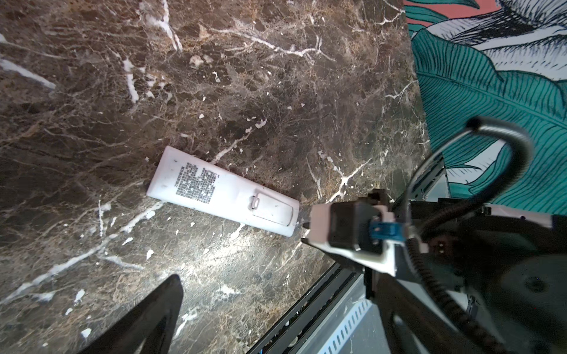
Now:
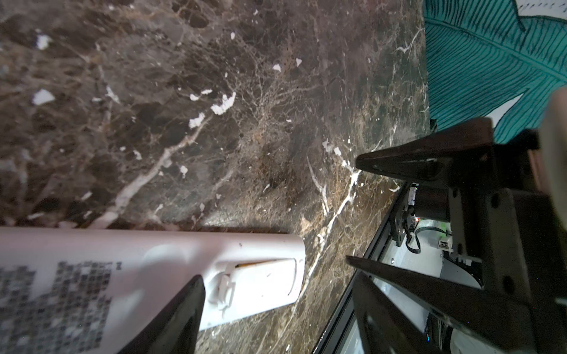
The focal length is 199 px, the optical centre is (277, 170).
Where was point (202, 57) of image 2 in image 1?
[253, 103]
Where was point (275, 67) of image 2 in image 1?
[288, 107]
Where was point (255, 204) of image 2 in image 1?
[273, 176]
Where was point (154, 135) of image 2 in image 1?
[232, 133]
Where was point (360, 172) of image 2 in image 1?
[349, 177]
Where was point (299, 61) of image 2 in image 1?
[303, 104]
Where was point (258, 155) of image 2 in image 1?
[276, 150]
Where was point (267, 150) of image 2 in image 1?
[281, 149]
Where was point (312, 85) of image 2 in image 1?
[311, 117]
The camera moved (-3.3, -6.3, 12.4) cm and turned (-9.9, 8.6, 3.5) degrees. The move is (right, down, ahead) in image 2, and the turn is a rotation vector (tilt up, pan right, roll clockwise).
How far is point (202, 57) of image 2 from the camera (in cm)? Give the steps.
In image 1: (253, 103)
Lens distortion: small, but non-square pixels can throw off triangulation
Estimated depth ≈ 12.0 cm
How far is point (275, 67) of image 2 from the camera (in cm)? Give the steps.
In image 1: (288, 107)
Lens distortion: small, but non-square pixels can throw off triangulation
Estimated depth ≈ 15.8 cm
